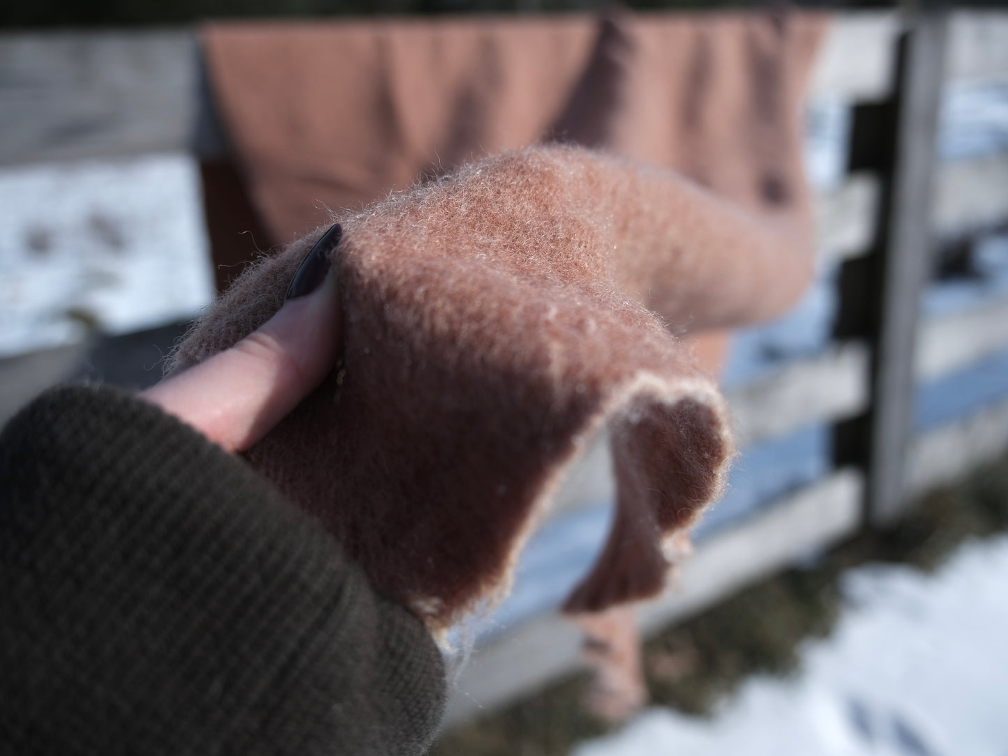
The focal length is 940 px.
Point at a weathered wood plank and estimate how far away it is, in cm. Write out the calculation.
Position in the image: (906, 258)
Endpoints: (882, 520), (930, 12)
Size in the image = sqrt((930 - 882)^2 + (520 - 12)^2) = 510 px
True size ≈ 105.0 cm
Depth = focal length * true size / size in the image = 940 * 105.0 / 510 = 193.5 cm
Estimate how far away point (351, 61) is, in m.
1.132
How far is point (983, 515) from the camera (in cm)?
238.4
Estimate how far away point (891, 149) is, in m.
1.819
